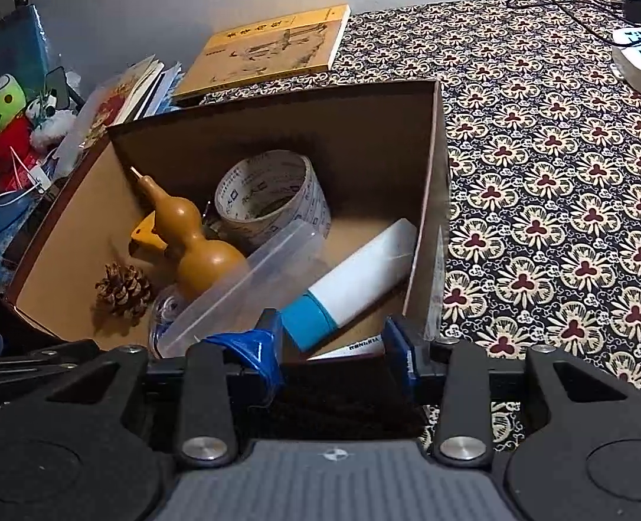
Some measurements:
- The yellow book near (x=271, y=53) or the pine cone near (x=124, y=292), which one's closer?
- The pine cone
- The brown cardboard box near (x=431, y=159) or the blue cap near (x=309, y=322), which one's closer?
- The brown cardboard box
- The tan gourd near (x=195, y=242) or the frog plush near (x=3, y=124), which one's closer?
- The tan gourd
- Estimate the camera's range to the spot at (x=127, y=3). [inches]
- 25.3 in
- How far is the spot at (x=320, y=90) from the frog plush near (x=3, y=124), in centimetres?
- 74.1 cm
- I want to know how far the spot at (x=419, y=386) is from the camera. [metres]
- 0.093 m
